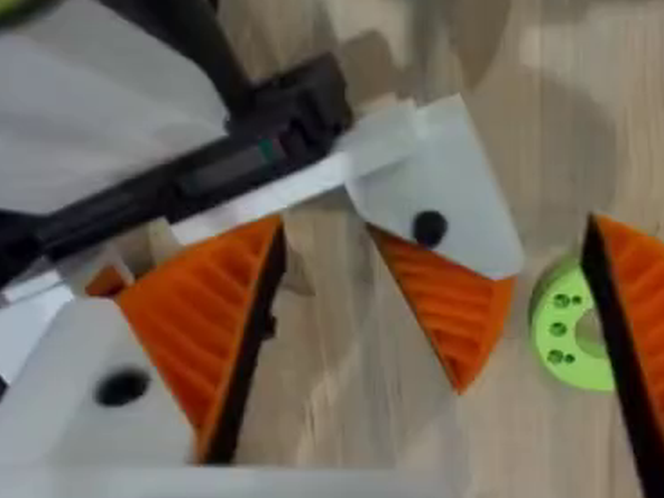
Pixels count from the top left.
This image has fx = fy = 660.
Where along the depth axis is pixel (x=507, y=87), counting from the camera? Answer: approx. 35.8 centimeters
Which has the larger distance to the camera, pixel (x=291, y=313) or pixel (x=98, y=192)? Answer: pixel (x=291, y=313)
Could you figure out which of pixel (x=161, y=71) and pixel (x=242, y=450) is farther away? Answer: pixel (x=242, y=450)
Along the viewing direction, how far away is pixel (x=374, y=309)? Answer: approx. 42.6 centimeters
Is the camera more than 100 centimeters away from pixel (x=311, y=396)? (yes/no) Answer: no
